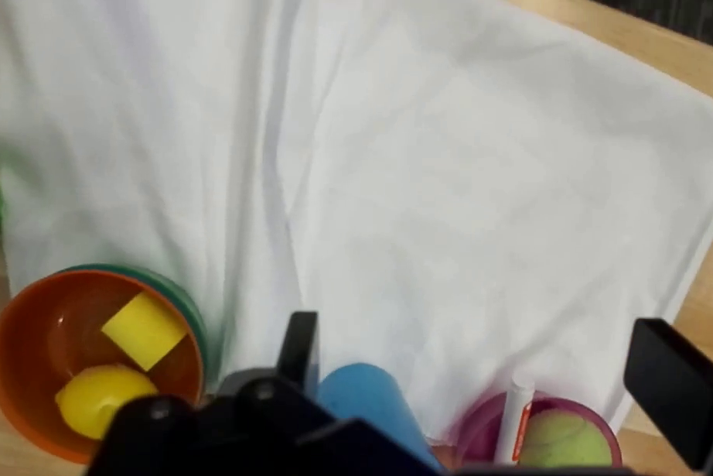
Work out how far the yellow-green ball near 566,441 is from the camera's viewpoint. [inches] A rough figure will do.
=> 15 in
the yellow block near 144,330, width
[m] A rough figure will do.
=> 0.04 m
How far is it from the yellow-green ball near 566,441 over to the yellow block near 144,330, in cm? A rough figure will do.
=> 28 cm
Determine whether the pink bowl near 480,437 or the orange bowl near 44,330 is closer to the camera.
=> The orange bowl
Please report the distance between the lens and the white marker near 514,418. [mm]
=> 414 mm
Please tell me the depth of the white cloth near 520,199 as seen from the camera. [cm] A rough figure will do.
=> 41 cm
